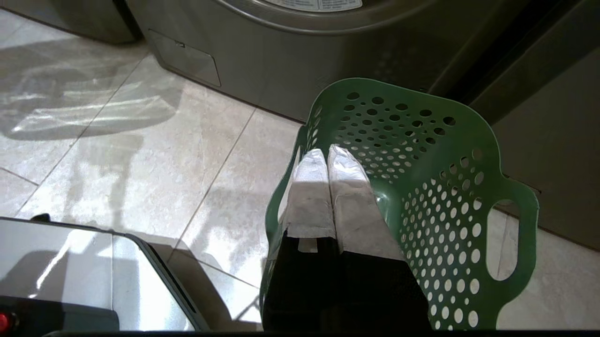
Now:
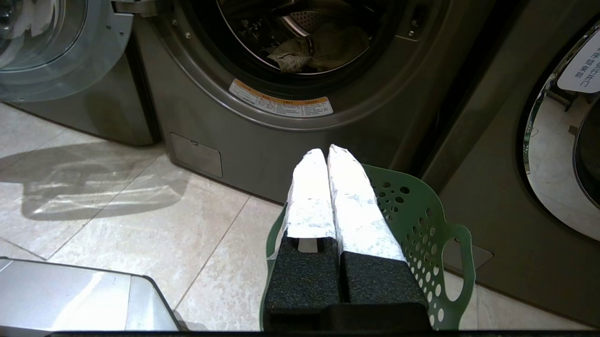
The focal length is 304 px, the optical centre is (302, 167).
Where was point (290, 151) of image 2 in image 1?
[302, 58]
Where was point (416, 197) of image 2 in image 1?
[463, 132]
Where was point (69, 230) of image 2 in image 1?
[55, 151]
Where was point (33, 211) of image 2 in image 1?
[12, 129]
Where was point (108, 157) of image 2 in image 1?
[84, 60]
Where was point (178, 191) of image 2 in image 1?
[171, 103]
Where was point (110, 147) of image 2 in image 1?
[85, 46]
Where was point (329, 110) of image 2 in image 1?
[356, 3]
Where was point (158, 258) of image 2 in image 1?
[157, 183]
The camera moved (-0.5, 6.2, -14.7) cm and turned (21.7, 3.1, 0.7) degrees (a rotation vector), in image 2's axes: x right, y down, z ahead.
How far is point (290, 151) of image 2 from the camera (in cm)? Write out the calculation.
Same point in image 1: (302, 58)
Lens distortion: small
Corrected for the turn = (302, 58) rotated by (-21.7, -3.1, -0.7) degrees = (285, 178)
Parallax in y = 178 - 151 = 27 px
Pixels from centre = 178 - 167 = 11 px
Depth = (focal length * move down - pixels from centre * move ahead) / parallax = (304 * 6.2 - 11 * (-14.7)) / 27 = (1884.8 - (-161.7)) / 27 = 2046.5 / 27 = 75.8 cm
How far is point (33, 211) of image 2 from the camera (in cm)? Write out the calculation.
Same point in image 1: (12, 129)
Lens distortion: small
Corrected for the turn = (12, 129) rotated by (-21.7, -3.1, -0.7) degrees = (-30, 251)
Parallax in x = -30 - 33 = -63 px
Pixels from centre = -30 - 302 = -332 px
Depth = (focal length * move right - pixels from centre * move ahead) / parallax = (304 * (-0.5) - (-332) * (-14.7)) / (-63) = (-152 - 4880.4) / (-63) = -5032.4 / (-63) = 79.9 cm
